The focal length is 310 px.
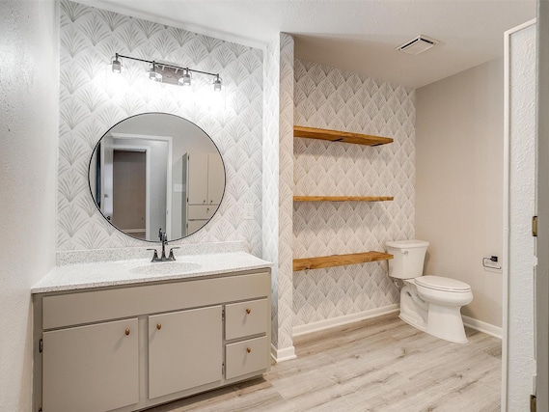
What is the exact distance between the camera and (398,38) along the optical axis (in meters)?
2.47

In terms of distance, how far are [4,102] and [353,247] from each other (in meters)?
2.84

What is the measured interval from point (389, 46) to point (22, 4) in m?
2.44

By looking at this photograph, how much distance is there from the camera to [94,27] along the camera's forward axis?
6.88ft

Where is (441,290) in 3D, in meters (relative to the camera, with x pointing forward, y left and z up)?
(2.72, -1.46, -0.75)

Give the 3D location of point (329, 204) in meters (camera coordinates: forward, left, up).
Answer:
(3.04, -0.54, 0.02)

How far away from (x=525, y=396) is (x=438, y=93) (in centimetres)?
287

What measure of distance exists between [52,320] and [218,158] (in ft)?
4.84

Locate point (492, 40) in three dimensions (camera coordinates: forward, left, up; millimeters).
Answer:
(2475, -1742, 1325)

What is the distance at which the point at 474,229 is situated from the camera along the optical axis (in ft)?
9.77

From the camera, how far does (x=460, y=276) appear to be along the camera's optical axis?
309 cm

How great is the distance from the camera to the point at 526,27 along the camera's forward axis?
1.48 metres

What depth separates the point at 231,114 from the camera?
2.53 m

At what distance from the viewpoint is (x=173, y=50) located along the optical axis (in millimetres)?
2333

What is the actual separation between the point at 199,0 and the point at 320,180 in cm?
172

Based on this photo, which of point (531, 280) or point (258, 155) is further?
point (258, 155)

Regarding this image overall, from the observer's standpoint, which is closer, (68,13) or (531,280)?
(531,280)

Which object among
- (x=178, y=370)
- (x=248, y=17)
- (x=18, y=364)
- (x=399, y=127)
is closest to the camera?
(x=18, y=364)

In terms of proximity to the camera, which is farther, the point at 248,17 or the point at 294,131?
the point at 294,131

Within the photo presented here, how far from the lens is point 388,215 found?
11.2 feet

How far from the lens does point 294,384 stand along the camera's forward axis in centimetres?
210

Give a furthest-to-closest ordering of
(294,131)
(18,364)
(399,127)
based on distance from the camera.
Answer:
1. (399,127)
2. (294,131)
3. (18,364)

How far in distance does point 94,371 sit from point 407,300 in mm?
2825
